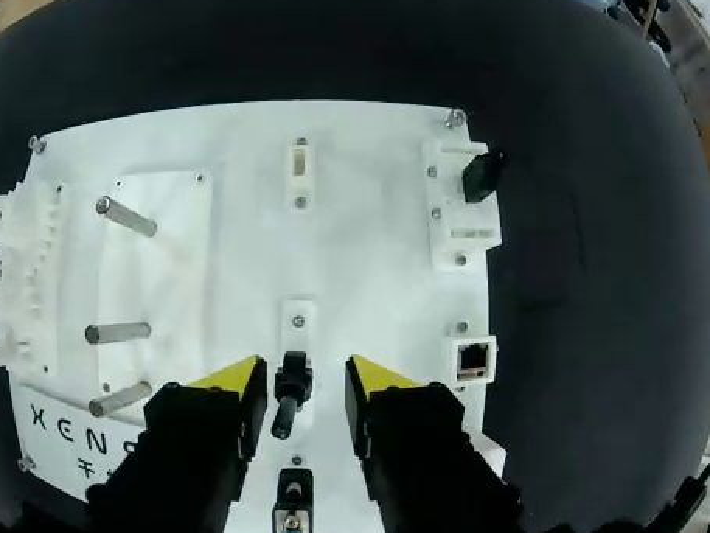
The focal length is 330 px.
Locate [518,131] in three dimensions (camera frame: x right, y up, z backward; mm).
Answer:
(106, 82, -178)

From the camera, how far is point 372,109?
0.536 ft

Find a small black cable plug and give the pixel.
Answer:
[292, 393]

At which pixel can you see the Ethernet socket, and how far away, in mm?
(473, 359), 136 mm

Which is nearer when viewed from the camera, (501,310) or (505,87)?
(501,310)

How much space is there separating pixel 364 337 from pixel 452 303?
45 mm

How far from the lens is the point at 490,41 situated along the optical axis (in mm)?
188

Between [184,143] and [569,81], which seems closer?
[184,143]

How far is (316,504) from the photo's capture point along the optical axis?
0.132m

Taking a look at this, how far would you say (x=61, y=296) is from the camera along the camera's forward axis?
5.16 inches

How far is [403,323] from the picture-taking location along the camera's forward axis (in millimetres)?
149

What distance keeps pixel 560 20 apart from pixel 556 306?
10.97 inches

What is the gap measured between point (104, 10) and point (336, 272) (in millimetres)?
323

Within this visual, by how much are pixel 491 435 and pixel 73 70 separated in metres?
0.389

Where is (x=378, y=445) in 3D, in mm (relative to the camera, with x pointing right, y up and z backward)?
(6, -42, -69)

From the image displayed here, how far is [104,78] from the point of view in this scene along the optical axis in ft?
0.513

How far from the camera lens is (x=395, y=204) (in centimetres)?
15.6

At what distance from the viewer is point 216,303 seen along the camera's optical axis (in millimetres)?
142

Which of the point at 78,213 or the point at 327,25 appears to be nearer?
the point at 78,213
